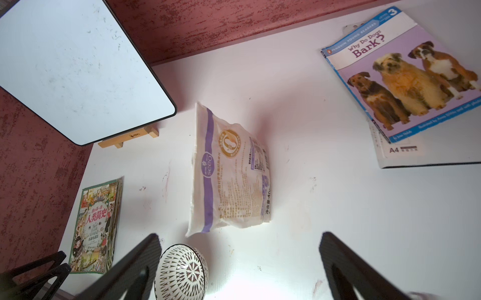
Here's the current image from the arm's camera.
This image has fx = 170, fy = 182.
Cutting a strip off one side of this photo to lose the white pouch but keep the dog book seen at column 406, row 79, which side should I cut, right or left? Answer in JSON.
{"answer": "left"}

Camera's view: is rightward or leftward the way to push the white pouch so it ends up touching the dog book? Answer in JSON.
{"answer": "rightward"}

